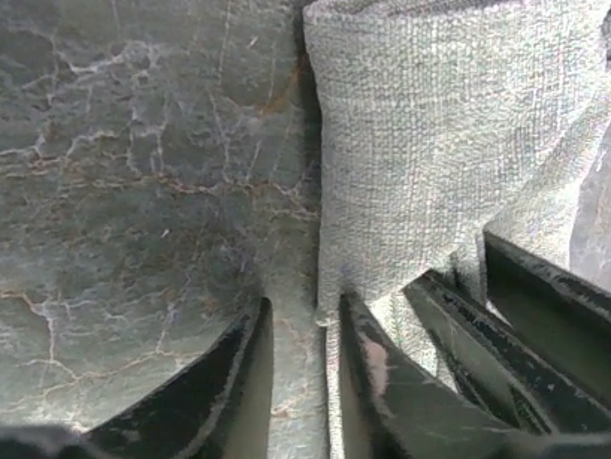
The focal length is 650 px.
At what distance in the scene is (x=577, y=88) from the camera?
120mm

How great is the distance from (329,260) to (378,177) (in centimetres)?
2.8

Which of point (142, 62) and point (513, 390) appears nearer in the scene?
point (142, 62)

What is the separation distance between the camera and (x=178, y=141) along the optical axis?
11.6cm

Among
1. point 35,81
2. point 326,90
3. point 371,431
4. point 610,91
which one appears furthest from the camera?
point 610,91

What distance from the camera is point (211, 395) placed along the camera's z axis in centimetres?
8.9

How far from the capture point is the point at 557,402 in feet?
0.402

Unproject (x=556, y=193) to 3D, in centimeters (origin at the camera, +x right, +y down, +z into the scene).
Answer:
(6.3, -0.9, 16.0)

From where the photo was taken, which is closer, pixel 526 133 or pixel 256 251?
pixel 526 133

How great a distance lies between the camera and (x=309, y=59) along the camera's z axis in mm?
125

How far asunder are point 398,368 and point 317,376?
8.2 cm

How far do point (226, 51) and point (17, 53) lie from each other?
3.5 centimetres

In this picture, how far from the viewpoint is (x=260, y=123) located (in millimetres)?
125

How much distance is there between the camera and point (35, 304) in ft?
0.373

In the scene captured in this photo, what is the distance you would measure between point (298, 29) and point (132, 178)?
1.61 inches

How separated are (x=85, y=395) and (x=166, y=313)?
23 millimetres

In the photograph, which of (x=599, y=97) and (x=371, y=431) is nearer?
(x=371, y=431)

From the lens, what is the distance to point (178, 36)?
106mm

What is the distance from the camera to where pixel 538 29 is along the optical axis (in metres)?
0.111

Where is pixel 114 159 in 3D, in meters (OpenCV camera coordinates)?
(-0.032, -0.012, 0.110)

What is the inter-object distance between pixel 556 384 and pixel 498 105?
0.055 meters

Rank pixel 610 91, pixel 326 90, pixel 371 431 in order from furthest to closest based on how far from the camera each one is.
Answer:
pixel 610 91
pixel 326 90
pixel 371 431

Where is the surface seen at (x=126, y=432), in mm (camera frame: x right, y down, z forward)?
(-21, 24, 76)
